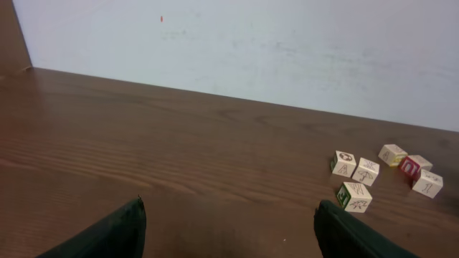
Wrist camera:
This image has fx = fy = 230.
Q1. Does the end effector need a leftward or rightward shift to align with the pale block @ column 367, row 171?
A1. My answer: right.

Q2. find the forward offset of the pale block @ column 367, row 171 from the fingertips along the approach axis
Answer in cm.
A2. Approx. 23.2 centimetres.

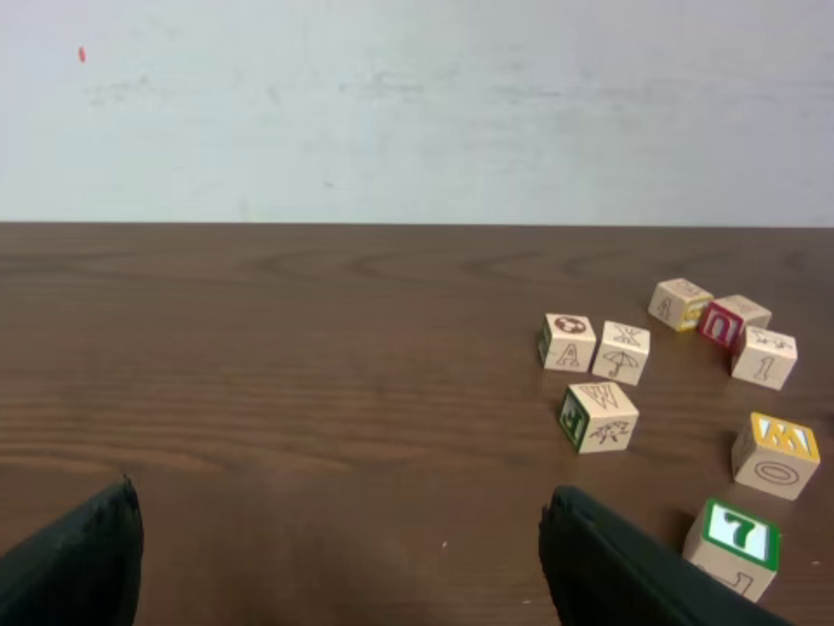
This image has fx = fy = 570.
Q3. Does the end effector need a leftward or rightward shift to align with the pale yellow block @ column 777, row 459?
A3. My answer: right.

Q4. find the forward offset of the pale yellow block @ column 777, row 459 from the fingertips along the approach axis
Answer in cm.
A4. Approx. 16.7 centimetres.

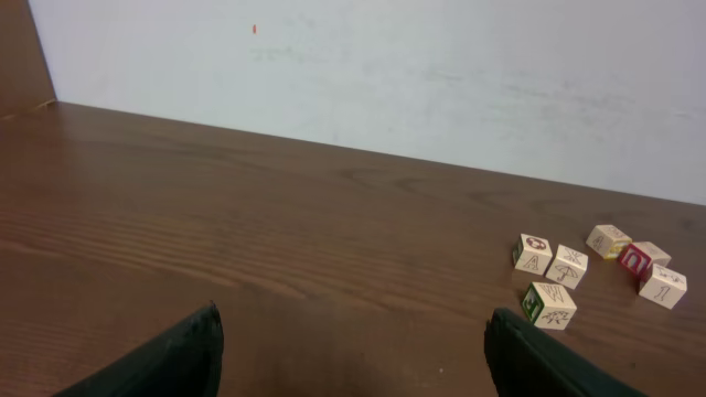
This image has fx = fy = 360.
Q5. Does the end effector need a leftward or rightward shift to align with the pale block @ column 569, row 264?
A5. My answer: right.

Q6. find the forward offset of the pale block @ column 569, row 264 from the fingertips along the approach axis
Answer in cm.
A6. Approx. 23.0 centimetres.

